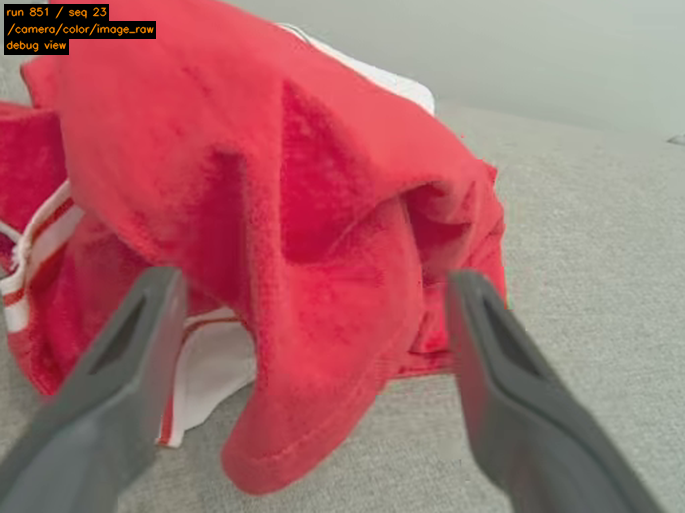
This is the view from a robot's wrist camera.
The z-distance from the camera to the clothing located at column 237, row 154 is 5.9 in.
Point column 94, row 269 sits 7.5 in from the camera.
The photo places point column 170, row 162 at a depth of 6.1 in.
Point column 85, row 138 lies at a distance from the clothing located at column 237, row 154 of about 1.7 in.
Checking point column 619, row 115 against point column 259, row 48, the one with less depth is point column 259, row 48.
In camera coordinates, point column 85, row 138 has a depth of 6.3 in.
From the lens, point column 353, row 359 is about 6.8 in away.
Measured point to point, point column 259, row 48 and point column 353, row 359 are 3.3 in apart.
